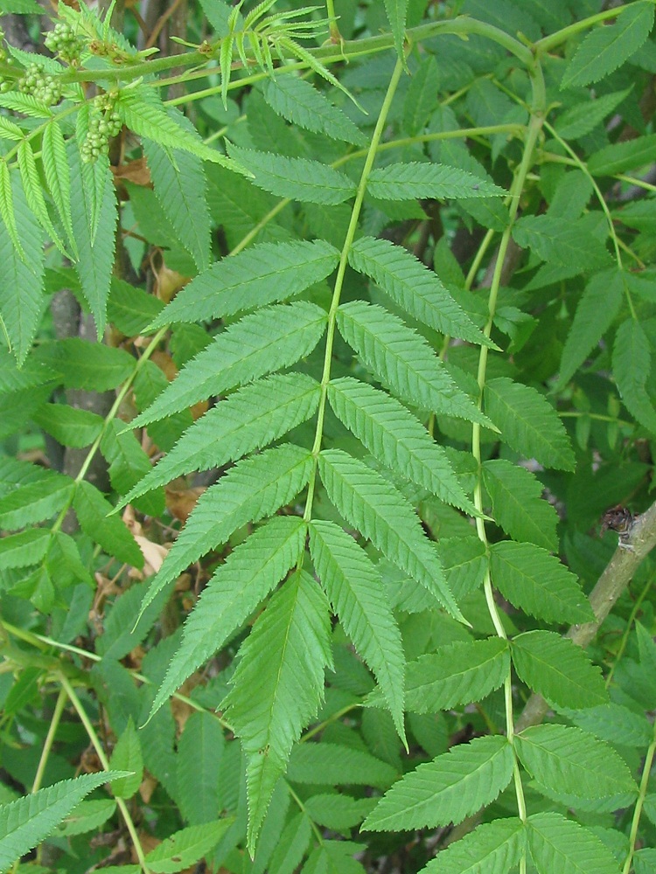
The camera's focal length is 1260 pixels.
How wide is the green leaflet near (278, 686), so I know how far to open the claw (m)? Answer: approx. 0.025 m
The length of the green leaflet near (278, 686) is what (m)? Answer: approx. 0.078 m
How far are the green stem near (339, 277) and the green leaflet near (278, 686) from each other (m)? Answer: approx. 0.131 m
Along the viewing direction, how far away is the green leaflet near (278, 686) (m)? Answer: approx. 0.349 m
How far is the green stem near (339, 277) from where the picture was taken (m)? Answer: approx. 0.399 m
